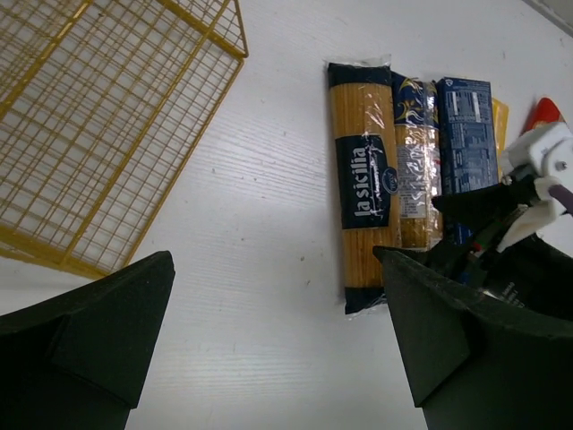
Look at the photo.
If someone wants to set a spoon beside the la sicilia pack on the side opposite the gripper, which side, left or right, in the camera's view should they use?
right

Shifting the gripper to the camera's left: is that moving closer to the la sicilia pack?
no

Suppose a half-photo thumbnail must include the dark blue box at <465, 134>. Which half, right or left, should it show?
right

